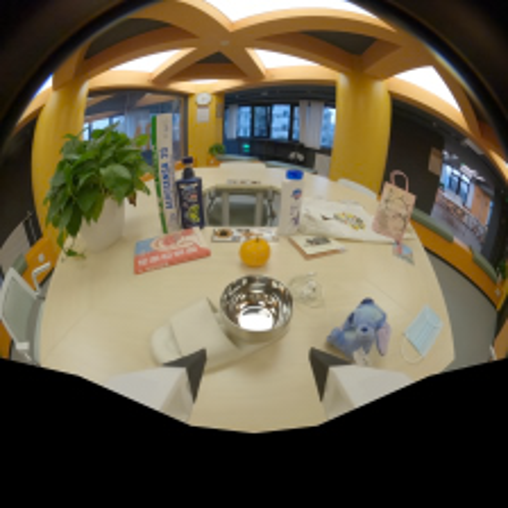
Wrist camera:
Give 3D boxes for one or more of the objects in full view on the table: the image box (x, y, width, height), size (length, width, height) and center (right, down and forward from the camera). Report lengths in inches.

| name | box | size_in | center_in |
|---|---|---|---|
| blue plush toy | [327, 299, 63, 59] | [3.8, 3.6, 3.1] | [7.4, 5.4, 10.9] |

